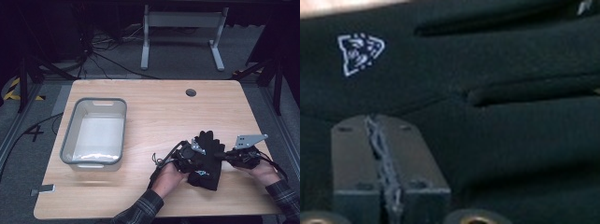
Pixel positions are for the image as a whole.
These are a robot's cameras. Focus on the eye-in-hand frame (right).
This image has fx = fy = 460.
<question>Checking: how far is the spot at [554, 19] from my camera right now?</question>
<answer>Approximately 0.186m.</answer>
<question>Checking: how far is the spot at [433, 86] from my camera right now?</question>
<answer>Approximately 0.156m.</answer>
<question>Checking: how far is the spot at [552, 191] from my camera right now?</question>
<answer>Approximately 0.142m.</answer>
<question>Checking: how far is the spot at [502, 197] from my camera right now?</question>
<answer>Approximately 0.135m.</answer>
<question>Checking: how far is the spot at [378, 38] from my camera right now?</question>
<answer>Approximately 0.163m.</answer>
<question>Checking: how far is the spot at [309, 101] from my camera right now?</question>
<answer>Approximately 0.147m.</answer>
